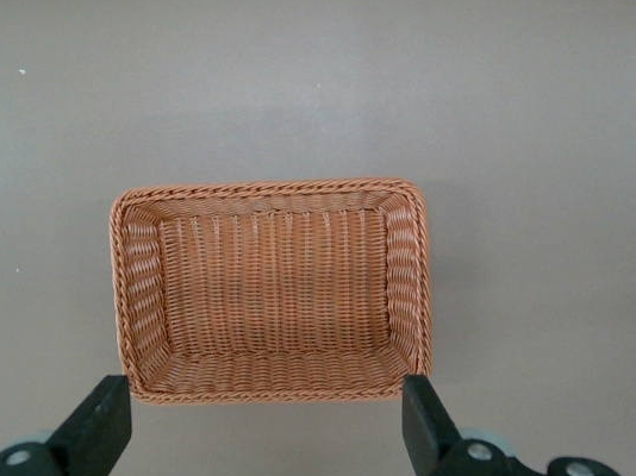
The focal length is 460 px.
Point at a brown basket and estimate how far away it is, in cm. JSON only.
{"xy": [278, 292], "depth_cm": 55.8}
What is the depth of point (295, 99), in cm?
54.7
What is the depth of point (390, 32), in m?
0.54
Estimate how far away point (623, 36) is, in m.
0.53
